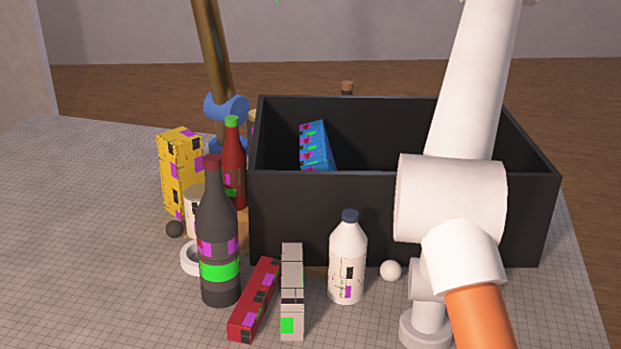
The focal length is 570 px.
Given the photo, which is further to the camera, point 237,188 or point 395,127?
point 395,127

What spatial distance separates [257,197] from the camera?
3.605 feet

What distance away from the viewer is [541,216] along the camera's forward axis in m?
1.136

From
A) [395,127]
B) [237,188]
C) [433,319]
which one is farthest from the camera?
[395,127]

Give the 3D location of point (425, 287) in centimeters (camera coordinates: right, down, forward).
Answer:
(18.5, 18.2, 92.6)

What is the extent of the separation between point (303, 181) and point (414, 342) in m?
0.348

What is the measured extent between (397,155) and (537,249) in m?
0.448

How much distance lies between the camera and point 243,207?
136.0 centimetres

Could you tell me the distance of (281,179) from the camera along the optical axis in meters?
1.080

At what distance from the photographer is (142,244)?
1237mm

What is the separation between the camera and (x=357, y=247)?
1027mm

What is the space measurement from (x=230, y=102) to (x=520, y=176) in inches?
29.75

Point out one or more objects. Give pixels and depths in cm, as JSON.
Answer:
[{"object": "ball", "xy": [391, 270], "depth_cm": 112.6}, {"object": "bottle", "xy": [234, 165], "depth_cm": 129.4}, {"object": "box", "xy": [179, 166], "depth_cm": 124.6}]

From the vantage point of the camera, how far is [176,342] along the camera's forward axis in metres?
0.995

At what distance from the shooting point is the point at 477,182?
0.422 metres

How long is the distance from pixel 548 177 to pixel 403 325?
1.309ft

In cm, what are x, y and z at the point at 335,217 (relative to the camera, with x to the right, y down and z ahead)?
(4.9, 8.4, 112.5)
